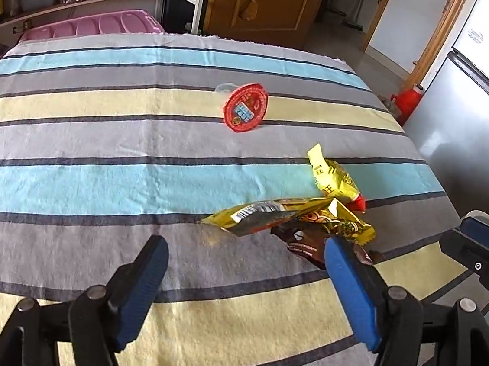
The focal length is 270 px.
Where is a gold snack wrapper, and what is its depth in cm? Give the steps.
Pixel: (334, 182)
Opposite edges: (307, 154), (363, 211)
Size in pixels = sqrt((363 - 307)^2 + (211 - 154)^2) = 80 px
Real size ≈ 6.2 cm
Distance from the camera = focal length * real size / size in pixels = 270 * 6.2 / 80 = 20.9 cm
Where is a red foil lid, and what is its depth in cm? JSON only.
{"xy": [245, 106], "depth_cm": 22.5}
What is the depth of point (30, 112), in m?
0.193
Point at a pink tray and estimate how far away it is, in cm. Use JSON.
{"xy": [130, 20], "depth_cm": 80.8}
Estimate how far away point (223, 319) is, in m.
0.132
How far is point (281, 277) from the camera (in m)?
0.157
